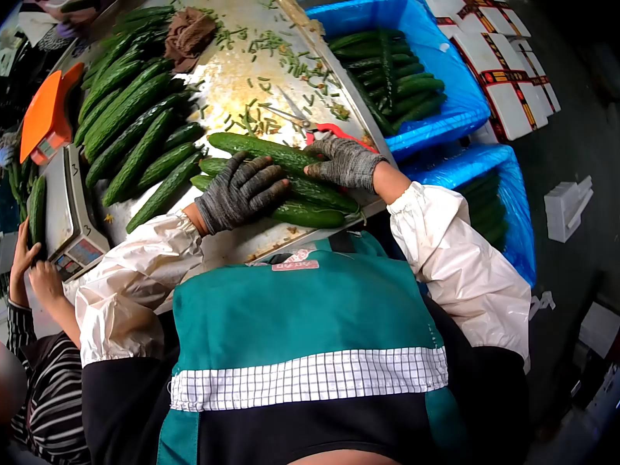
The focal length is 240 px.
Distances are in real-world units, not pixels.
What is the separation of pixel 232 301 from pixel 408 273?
0.19m

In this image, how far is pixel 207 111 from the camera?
392mm

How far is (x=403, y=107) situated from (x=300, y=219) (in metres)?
0.46

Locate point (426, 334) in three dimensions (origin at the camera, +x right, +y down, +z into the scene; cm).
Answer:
(10.1, 8.7, 17.4)

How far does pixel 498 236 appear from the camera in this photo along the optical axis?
56.4cm

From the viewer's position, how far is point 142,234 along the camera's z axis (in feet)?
0.85

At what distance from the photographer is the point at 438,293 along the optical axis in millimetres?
265

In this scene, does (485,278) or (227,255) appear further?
(227,255)

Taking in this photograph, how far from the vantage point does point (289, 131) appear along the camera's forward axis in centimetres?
39.7

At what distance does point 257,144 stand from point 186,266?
21.3cm

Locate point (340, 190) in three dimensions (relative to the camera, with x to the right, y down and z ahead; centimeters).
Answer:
(5.2, -7.2, 40.0)

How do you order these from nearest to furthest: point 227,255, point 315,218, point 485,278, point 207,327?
point 207,327, point 485,278, point 315,218, point 227,255

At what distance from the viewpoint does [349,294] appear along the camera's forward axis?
7.40 inches

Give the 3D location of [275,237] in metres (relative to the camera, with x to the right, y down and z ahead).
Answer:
(-0.063, 0.009, 0.430)

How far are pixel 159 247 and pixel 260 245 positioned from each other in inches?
7.53

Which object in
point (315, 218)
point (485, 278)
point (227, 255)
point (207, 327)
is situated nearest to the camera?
point (207, 327)

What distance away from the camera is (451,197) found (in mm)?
245

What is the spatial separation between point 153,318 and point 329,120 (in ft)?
1.39

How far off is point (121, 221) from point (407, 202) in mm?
580

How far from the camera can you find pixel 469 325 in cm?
18.8

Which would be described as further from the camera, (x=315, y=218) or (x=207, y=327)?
(x=315, y=218)

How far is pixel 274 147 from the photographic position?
0.35 m
